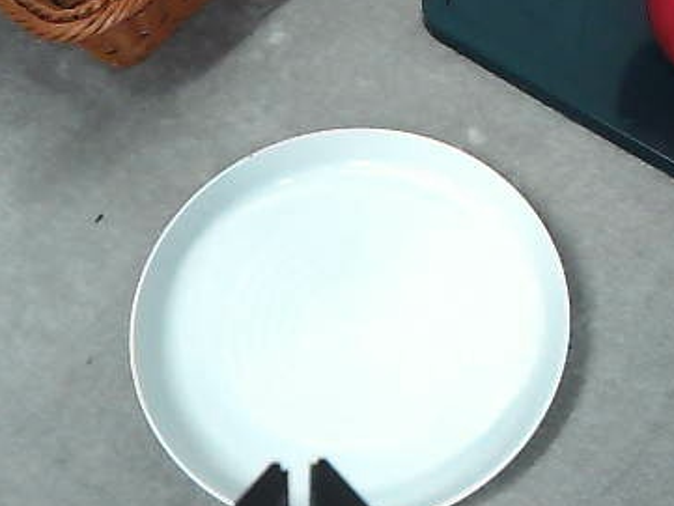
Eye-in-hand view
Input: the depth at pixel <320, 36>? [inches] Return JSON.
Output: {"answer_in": 17.7}
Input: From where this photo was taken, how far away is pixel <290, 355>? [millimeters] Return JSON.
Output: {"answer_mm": 362}
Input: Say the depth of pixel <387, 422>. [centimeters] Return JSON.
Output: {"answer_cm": 34.2}
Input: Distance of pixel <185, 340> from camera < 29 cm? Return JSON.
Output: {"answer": false}
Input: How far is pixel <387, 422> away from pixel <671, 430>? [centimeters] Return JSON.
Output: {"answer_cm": 10.9}
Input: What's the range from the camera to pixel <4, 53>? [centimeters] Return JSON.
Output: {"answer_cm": 47.7}
